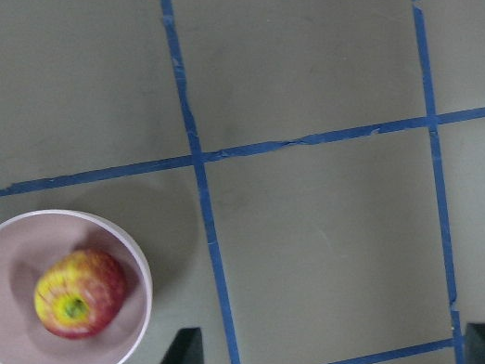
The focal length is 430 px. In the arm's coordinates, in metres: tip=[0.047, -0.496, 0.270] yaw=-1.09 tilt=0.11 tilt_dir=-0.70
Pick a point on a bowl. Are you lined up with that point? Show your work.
Bowl: pixel (35, 238)
Spot straight below the gripper: (285, 225)
Offset right in the image ≈ -0.231 m
Offset up in the image ≈ -0.004 m
Image right, in the arm's axes = (cos(yaw), sin(yaw)) = (cos(-1.09), sin(-1.09)) = (0.462, -0.887)
Image up, in the arm's axes = (-sin(yaw), cos(yaw)) = (0.887, 0.462)
Move = offset right · image right + offset up · image up = -0.231 · (0.462, -0.887) + (-0.004) · (0.887, 0.462) = (-0.110, 0.203) m
New position = tip + move = (0.047, -0.496) + (-0.110, 0.203) = (-0.063, -0.293) m
Distance to move = √((-0.110)² + 0.203²) = 0.231 m
Lined up (within 0.02 m)? 0.231 ≥ 0.02, so no
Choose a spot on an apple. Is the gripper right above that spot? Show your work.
Apple: pixel (81, 291)
Spot straight below the gripper: (285, 225)
Offset right in the image ≈ -0.174 m
Offset up in the image ≈ -0.041 m
Image right, in the arm's axes = (cos(yaw), sin(yaw)) = (cos(-1.09), sin(-1.09)) = (0.462, -0.887)
Image up, in the arm's axes = (-sin(yaw), cos(yaw)) = (0.887, 0.462)
Move = offset right · image right + offset up · image up = -0.174 · (0.462, -0.887) + (-0.041) · (0.887, 0.462) = (-0.117, 0.135) m
New position = tip + move = (0.047, -0.496) + (-0.117, 0.135) = (-0.070, -0.361) m
Distance to move = √((-0.117)² + 0.135²) = 0.179 m
Lined up (within 0.02 m)? 0.179 ≥ 0.02, so no
